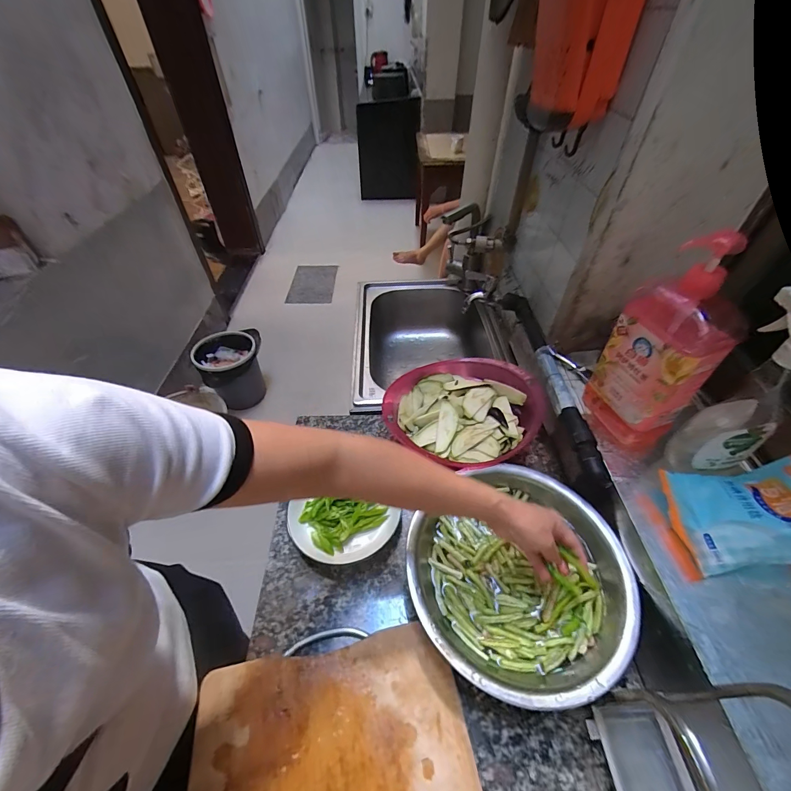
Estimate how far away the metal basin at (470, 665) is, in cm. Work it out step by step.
Edge pixels: (523, 466), (523, 708)
True size ≈ 32.2 cm
Apparent size = 708 − 466 = 242 px
Focal length ≈ 350 px
Distance from the camera = focal length × true size ÷ apparent size = 350 × 32.2 ÷ 242 = 46.6 cm
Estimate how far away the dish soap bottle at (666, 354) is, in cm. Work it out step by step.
Edge pixels: (745, 236), (593, 424)
True size ≈ 30.0 cm
Apparent size = √((745 − 593)² + (424 − 236)²) = 242 px
Distance from the camera = focal length × true size ÷ apparent size = 350 × 30.0 ÷ 242 = 43.4 cm
